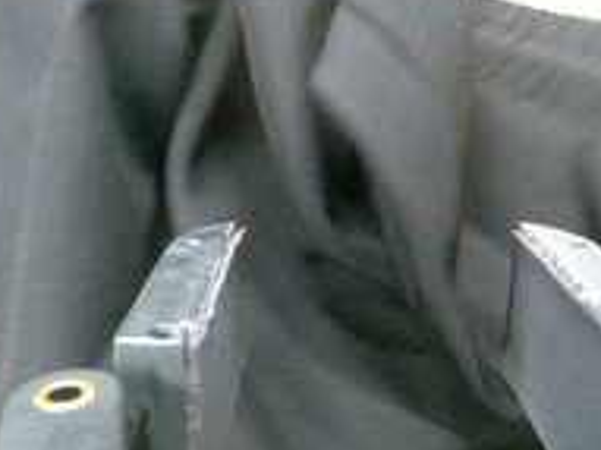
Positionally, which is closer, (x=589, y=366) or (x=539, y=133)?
(x=589, y=366)

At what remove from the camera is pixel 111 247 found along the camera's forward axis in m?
0.177

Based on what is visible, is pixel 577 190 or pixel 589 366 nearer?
pixel 589 366

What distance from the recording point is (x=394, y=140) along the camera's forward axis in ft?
0.463

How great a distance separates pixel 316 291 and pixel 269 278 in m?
0.012

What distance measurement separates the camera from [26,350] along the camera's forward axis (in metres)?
0.167

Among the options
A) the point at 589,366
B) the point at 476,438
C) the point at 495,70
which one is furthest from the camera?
the point at 495,70

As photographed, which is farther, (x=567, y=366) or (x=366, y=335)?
(x=366, y=335)

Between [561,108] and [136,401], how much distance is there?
0.523 ft

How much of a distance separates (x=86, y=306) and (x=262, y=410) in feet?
0.171

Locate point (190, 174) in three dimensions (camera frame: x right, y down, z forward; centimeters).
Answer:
(-2.8, -1.3, 17.8)

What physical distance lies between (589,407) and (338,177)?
0.095m

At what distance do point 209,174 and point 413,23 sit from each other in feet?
0.213

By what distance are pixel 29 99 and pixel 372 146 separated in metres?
0.116

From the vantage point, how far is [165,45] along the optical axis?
0.597 feet

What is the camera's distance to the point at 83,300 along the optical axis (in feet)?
0.562

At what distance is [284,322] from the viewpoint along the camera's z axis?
0.167 m

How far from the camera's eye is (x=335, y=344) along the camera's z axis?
0.164m

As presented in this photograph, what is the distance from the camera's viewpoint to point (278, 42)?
6.30 inches

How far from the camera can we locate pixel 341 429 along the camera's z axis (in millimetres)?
145

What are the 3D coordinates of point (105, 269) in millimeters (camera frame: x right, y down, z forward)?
(-50, 11, 175)

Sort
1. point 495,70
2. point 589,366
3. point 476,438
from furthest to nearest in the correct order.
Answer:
1. point 495,70
2. point 476,438
3. point 589,366

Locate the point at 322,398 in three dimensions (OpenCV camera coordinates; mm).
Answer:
(5, 39, 154)
